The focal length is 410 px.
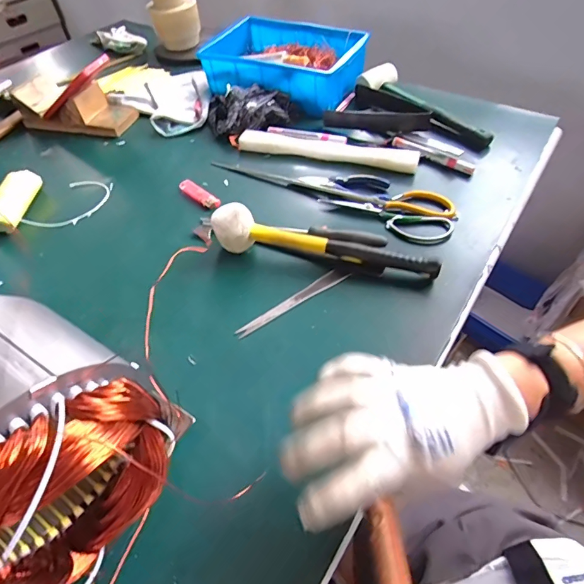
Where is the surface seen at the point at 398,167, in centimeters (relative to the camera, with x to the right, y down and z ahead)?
(17.1, -20.0, 65.1)

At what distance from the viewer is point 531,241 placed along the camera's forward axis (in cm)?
145.5

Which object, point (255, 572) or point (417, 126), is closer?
point (255, 572)

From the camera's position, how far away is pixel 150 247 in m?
0.59

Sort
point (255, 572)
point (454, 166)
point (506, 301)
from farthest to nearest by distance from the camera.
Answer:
point (506, 301), point (454, 166), point (255, 572)

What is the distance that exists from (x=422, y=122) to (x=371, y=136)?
0.09 meters

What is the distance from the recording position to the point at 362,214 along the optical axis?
0.59 metres

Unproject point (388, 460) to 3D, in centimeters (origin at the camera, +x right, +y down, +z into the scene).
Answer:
(6.3, 10.9, 27.1)

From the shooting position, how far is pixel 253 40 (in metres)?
0.92

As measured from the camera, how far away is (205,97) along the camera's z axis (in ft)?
2.67

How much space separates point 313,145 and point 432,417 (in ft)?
1.72

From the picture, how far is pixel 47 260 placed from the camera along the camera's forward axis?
587mm

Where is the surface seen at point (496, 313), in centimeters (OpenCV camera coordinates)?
(75.9, 7.7, 150.6)

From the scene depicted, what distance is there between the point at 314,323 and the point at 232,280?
0.12 meters

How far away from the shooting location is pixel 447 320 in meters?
0.49

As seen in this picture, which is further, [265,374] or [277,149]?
[277,149]

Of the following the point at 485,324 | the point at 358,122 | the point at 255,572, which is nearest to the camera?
the point at 255,572

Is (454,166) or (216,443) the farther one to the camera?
(454,166)

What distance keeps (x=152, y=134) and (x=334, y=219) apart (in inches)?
15.72

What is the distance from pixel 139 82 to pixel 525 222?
128.5 cm

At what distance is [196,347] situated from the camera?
0.47 meters

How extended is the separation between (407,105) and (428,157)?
155 millimetres

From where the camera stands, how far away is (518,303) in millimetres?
1430
